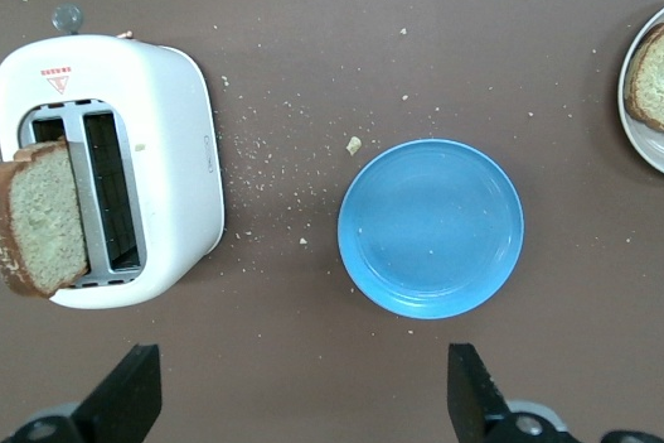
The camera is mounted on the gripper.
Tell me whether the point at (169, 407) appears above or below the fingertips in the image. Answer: Below.
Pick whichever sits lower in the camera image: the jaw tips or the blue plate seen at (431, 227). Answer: The jaw tips.
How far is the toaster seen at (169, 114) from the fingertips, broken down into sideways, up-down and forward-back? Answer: Left: 129 mm; up: 87 mm; forward: 248 mm.
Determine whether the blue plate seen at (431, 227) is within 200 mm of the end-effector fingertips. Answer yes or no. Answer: No.
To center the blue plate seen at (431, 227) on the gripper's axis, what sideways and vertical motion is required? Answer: Right: 115 mm; down: 36 mm.
